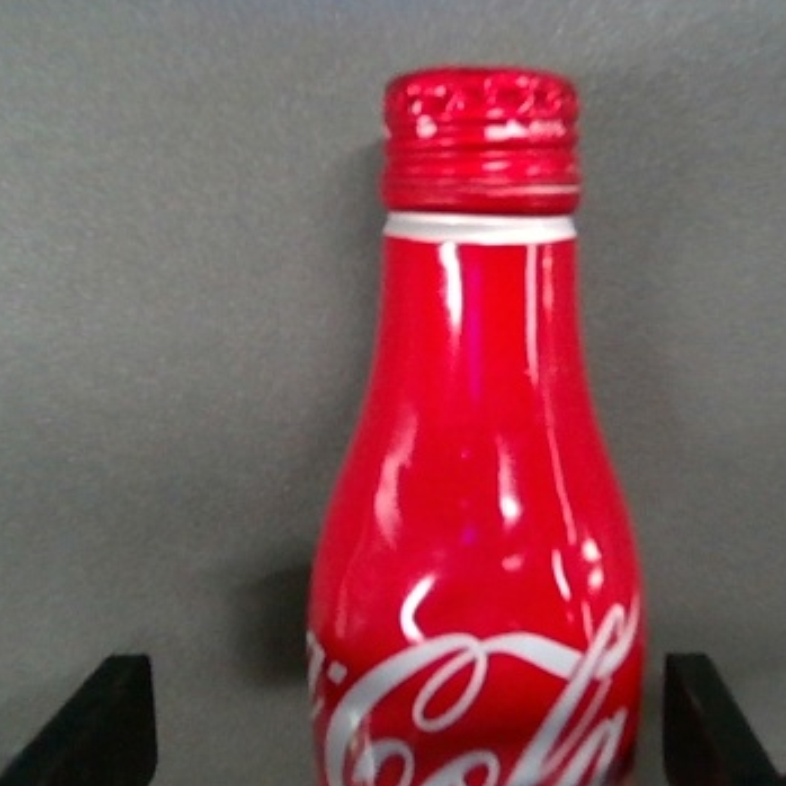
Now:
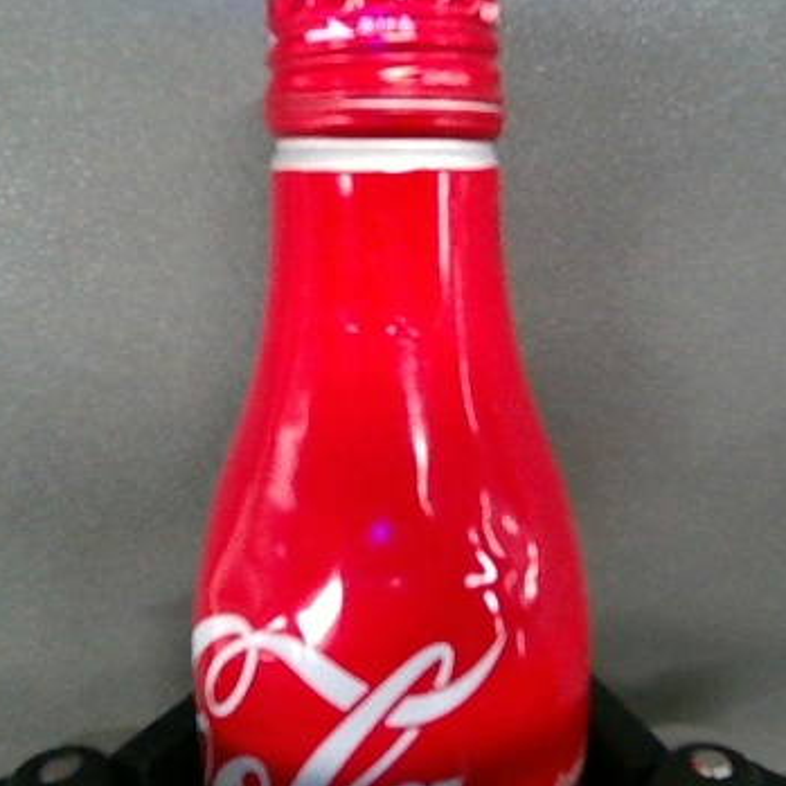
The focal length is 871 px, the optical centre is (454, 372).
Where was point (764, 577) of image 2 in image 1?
[784, 569]
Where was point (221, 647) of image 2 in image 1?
moved
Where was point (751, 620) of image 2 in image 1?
[772, 611]
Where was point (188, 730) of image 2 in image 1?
on the gripper
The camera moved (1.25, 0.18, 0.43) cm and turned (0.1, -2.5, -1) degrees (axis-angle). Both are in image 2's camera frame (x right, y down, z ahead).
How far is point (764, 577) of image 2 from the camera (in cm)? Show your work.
Same point in image 1: (784, 569)
Lens distortion: small
With the camera's turn undone = (784, 569) rotated by (-0.1, 2.5, 1) degrees = (825, 580)
Shift in x = 825 − 764 = 61 px
Pixels from centre = 825 − 454 = 371 px
Depth = (focal length × move right − pixels from centre × move ahead) ÷ shift = (871 × 1.25 − 371 × 0.43) ÷ 61 = (1088.75 − 159.53) ÷ 61 = 929.22 ÷ 61 = 15.2 cm
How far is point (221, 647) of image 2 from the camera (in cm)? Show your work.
Same point in image 1: it moved, so can't triangulate
Estimated depth ≈ 9.5 cm
